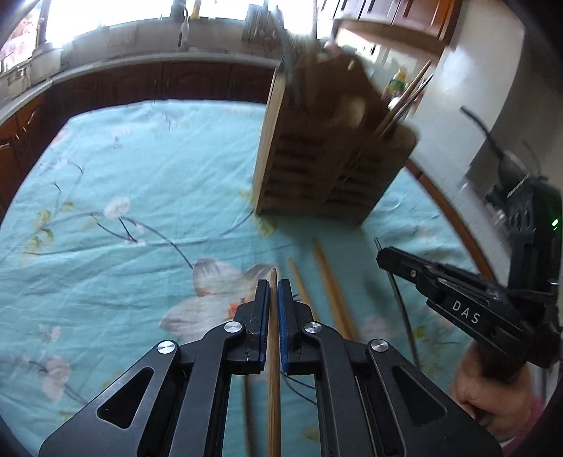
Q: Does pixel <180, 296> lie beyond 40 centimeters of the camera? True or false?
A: False.
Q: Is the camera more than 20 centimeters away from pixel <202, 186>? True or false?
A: True.
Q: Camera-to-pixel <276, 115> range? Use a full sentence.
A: The distance between the lens and pixel <276, 115> is 15.3 centimeters.
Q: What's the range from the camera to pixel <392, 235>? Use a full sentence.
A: The depth of pixel <392, 235> is 26.5 centimeters.
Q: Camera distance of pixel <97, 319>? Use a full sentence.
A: Pixel <97, 319> has a depth from the camera of 11.7 centimeters.
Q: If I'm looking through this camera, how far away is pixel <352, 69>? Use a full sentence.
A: From the lens, pixel <352, 69> is about 16.7 centimeters away.
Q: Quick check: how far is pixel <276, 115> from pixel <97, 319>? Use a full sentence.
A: The Euclidean distance from pixel <276, 115> to pixel <97, 319> measures 21.4 centimeters.
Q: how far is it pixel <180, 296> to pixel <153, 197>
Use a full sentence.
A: Going straight from pixel <180, 296> to pixel <153, 197> covers 11.7 centimeters.
